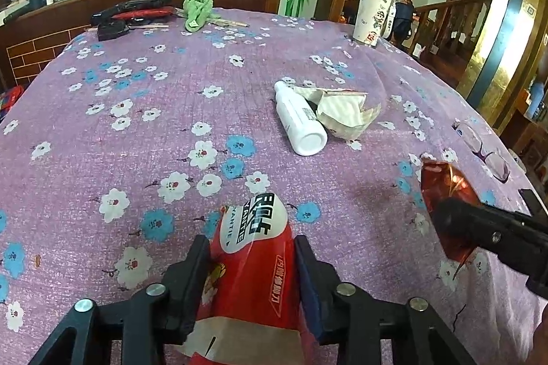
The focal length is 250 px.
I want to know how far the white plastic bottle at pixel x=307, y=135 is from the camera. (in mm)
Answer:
191 mm from the camera.
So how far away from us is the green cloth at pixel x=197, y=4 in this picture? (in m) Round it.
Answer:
0.44 m from the camera.
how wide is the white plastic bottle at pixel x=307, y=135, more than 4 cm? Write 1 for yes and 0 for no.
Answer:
0
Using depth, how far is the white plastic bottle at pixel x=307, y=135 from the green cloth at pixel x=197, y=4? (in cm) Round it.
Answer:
Around 45 cm, point to point.
